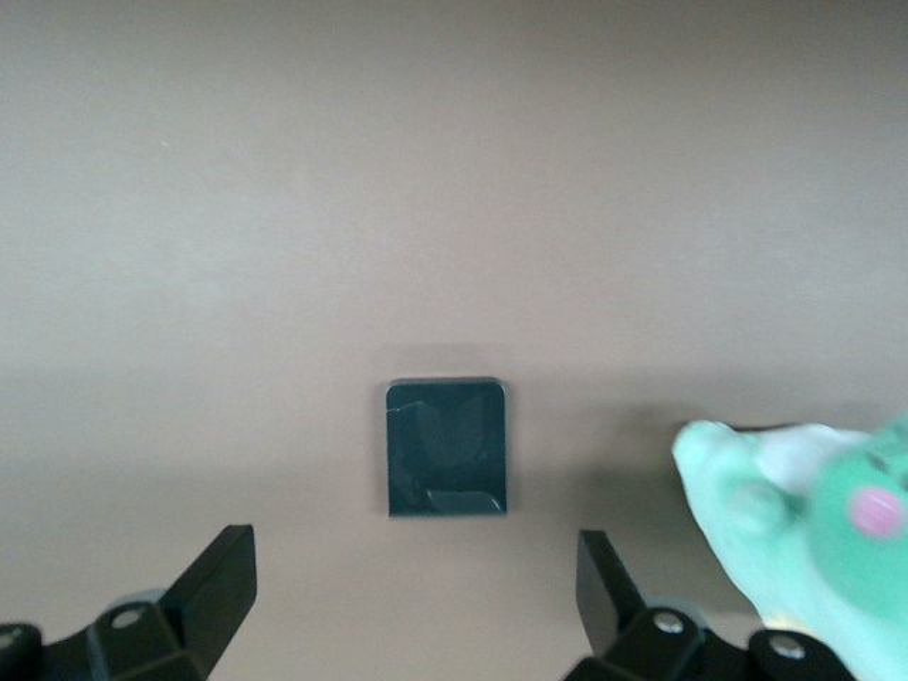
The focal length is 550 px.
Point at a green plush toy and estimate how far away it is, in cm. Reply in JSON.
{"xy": [815, 534], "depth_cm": 22.6}
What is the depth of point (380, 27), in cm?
33.3
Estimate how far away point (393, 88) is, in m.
0.335
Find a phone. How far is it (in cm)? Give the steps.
Pixel: (447, 449)
Edges: (445, 378), (447, 515)
Span in the image = √((447 − 445)² + (515 − 378)²) = 137 px
Physical span ≈ 8.6 cm
Distance from the camera = focal length × physical span / span in the image = 550 × 8.6 / 137 = 34.5 cm
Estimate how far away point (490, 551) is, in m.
0.351
